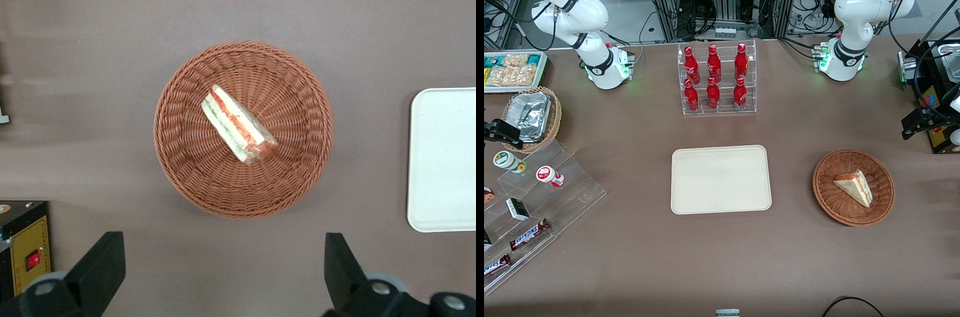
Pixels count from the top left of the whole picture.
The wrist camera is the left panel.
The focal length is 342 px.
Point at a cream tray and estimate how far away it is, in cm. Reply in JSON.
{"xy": [474, 160], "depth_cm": 61.9}
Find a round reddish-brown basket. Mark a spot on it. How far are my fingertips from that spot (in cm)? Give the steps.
Where the fingertips would meet: at (227, 237), depth ≈ 16.3 cm
Round reddish-brown basket: at (181, 167), depth ≈ 58.8 cm
Ahead = object depth - fingertip depth = 58.8 - 16.3 = 42.5 cm
Right of the fingertips ≈ -11.1 cm
Down from the fingertips ≈ 1.6 cm
Distance = sqrt(ahead^2 + right^2 + down^2) = sqrt(42.5^2 + (-11.1)^2 + 1.6^2) = 44.0 cm
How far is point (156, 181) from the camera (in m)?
0.625
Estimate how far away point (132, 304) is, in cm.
65.6
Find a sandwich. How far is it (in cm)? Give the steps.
Pixel: (237, 126)
Opposite edges: (222, 139), (248, 113)
Span in the image = sqrt((248 - 222)^2 + (139 - 113)^2) = 37 px
Real span ≈ 5.7 cm
Depth = focal length * real span / span in the image = 342 * 5.7 / 37 = 52.7 cm
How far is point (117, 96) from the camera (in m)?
0.606
